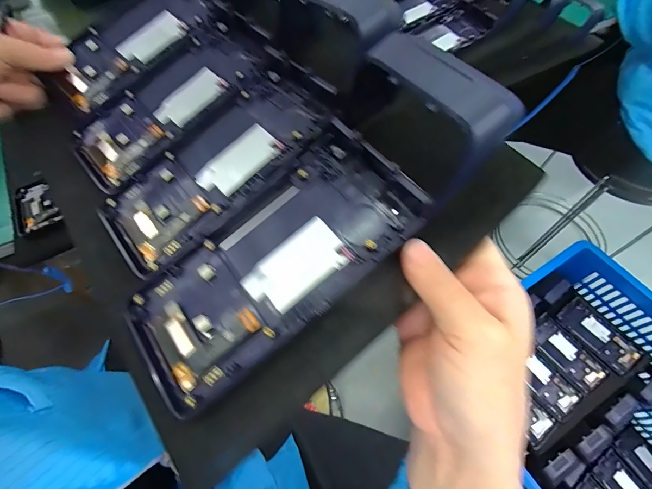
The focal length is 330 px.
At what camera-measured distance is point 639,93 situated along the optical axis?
25.30 inches

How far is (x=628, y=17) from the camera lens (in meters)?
0.603

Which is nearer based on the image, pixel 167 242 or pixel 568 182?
pixel 167 242

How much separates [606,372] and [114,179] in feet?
3.068

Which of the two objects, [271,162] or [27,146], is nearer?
[271,162]

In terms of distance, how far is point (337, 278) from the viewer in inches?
6.90

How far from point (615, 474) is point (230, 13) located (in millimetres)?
1202

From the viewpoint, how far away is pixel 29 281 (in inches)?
26.84

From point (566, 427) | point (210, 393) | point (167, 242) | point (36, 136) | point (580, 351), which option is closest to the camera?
point (210, 393)

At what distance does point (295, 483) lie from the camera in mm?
340

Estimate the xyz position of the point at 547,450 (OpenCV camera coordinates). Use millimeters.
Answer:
(428, 399, 648)

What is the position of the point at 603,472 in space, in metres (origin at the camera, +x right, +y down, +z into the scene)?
(0.674, 0.554, 0.814)

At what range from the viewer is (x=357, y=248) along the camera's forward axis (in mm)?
177

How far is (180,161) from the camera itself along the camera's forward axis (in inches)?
9.22

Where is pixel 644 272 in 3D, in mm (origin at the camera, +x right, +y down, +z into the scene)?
(1175, 103, 1237)

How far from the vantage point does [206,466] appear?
158mm

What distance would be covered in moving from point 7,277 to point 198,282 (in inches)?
28.89

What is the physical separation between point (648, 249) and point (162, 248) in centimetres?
169.6

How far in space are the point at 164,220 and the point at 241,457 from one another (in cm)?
14.2

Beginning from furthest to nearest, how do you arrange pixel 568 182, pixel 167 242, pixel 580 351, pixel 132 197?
pixel 568 182, pixel 580 351, pixel 132 197, pixel 167 242

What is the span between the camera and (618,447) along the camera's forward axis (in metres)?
0.834

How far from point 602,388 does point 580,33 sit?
67.6cm
